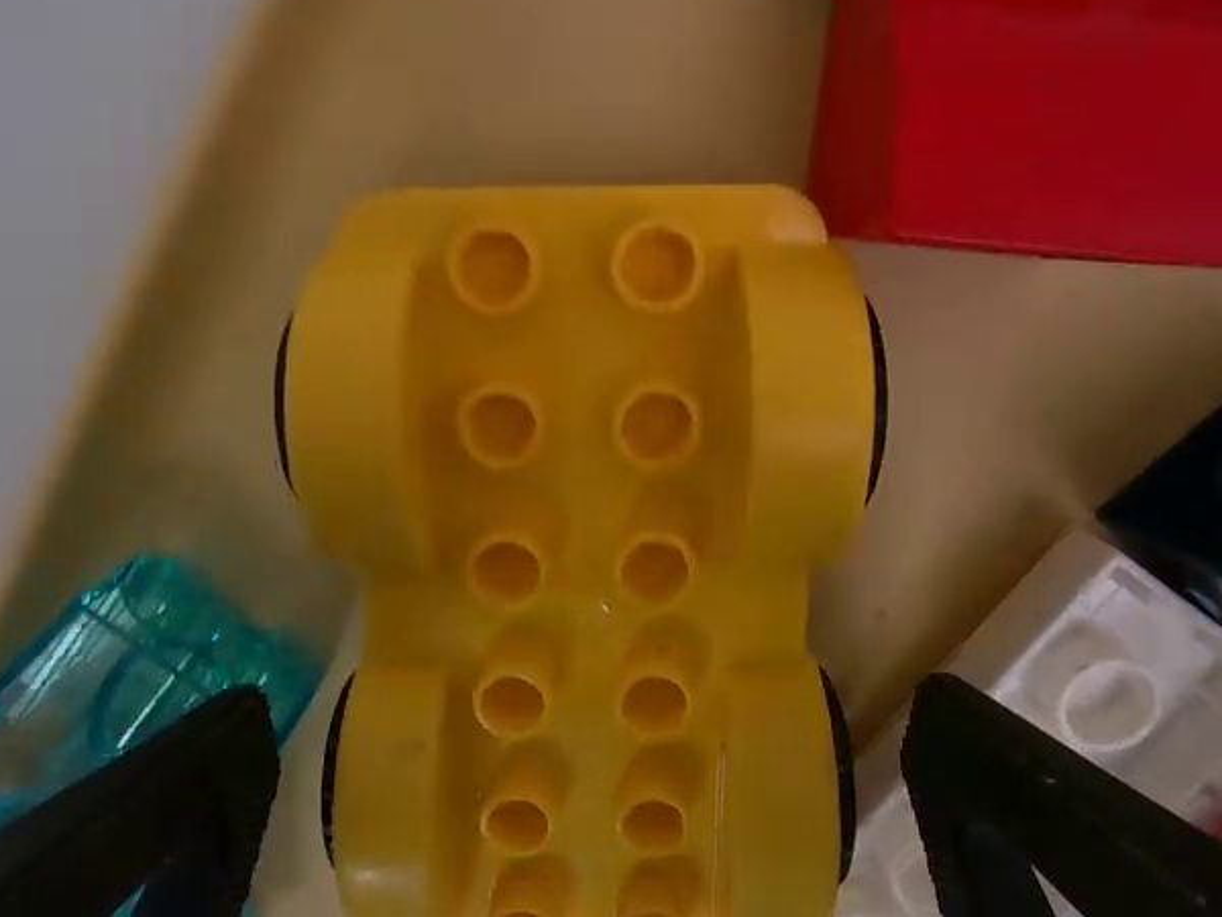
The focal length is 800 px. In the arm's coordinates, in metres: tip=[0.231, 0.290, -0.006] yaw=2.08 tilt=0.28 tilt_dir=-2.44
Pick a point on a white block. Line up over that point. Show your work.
White block: pixel (1098, 691)
Spot straight below the gripper: (591, 724)
Gap right in the image ~ 0.063 m
Gap up in the image ~ 0.002 m
Image right, in the arm's axes = (cos(yaw), sin(yaw)) = (cos(2.08), sin(2.08)) = (-0.487, 0.873)
Image up, in the arm's axes = (-sin(yaw), cos(yaw)) = (-0.873, -0.487)
Move = gap right * image right + gap up * image up = 0.063 * (-0.487, 0.873) + 0.002 * (-0.873, -0.487) = (-0.032, 0.054) m
New position = tip + move = (0.231, 0.290) + (-0.032, 0.054) = (0.199, 0.344) m
Distance to move = sqrt((-0.032)**2 + 0.054**2) = 0.063 m
Lined up before moving (within 0.02 m)? 0.063 >= 0.02, so no
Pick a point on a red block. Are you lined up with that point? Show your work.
Red block: pixel (1037, 102)
Spot straight below the gripper: (591, 724)
Gap right in the image ~ 0.042 m
Gap up in the image ~ 0.068 m
Image right, in the arm's axes = (cos(yaw), sin(yaw)) = (cos(2.08), sin(2.08)) = (-0.487, 0.873)
Image up, in the arm's axes = (-sin(yaw), cos(yaw)) = (-0.873, -0.487)
Move = gap right * image right + gap up * image up = 0.042 * (-0.487, 0.873) + 0.068 * (-0.873, -0.487) = (-0.080, 0.004) m
New position = tip + move = (0.231, 0.290) + (-0.080, 0.004) = (0.151, 0.294) m
Distance to move = sqrt((-0.080)**2 + 0.004**2) = 0.080 m
Lined up (within 0.02 m)? 0.080 >= 0.02, so no
